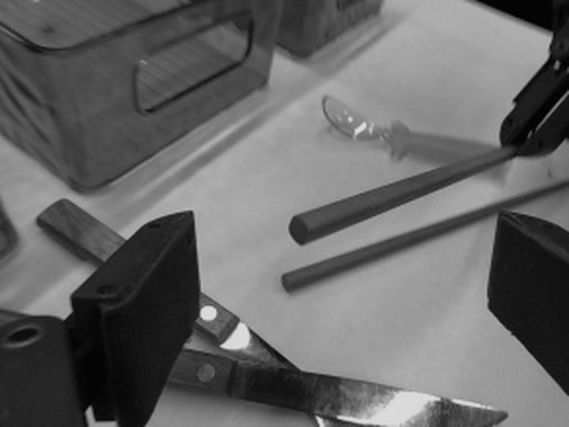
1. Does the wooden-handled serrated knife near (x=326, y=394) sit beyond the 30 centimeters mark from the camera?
No
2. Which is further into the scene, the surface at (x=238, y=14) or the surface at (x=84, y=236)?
surface at (x=238, y=14)
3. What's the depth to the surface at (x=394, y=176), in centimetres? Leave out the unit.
25.6
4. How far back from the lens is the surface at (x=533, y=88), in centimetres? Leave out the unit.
18.2
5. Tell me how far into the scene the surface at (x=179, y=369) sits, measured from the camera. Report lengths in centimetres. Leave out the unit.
15.2
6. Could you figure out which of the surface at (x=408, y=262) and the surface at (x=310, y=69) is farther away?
surface at (x=310, y=69)
